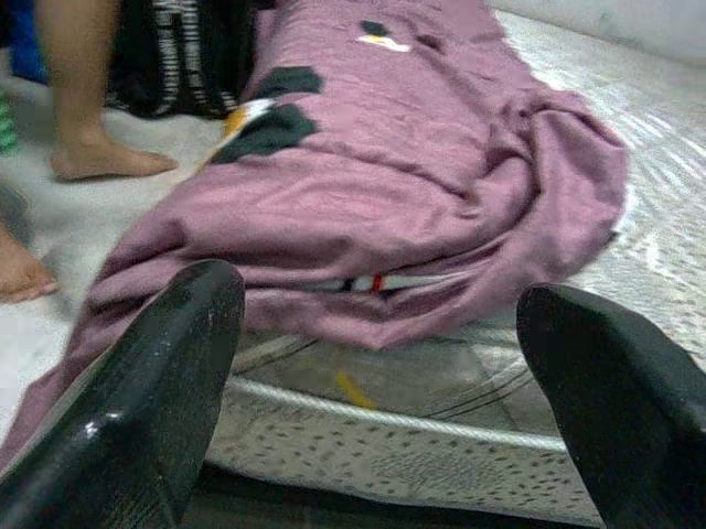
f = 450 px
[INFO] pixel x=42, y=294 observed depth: 29.0 in.
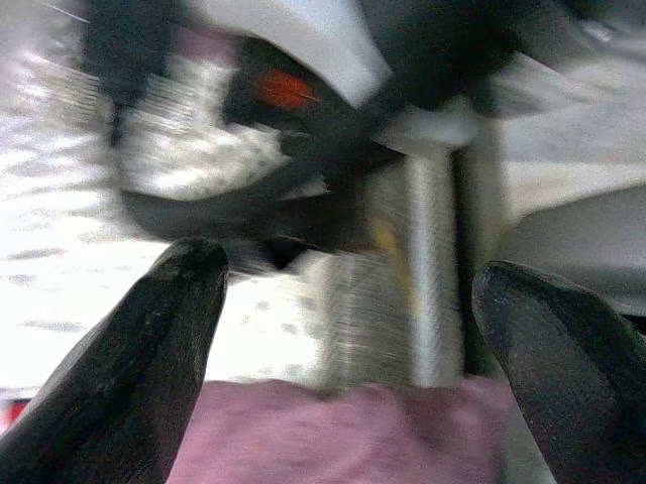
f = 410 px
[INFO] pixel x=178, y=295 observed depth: 2.7 in.
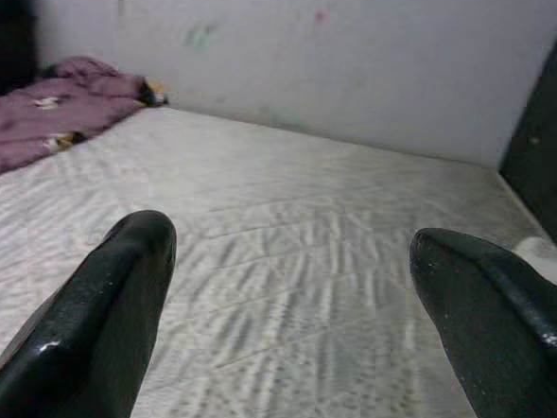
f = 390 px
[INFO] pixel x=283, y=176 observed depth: 41.9 in.
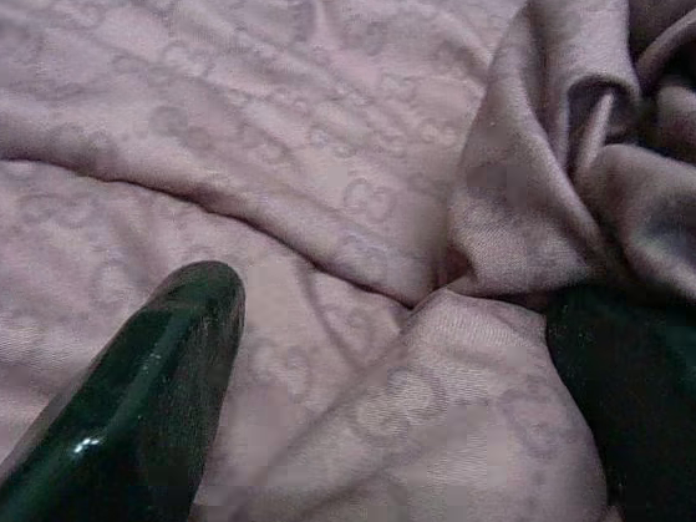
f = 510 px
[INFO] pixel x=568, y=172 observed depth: 3.2 in.
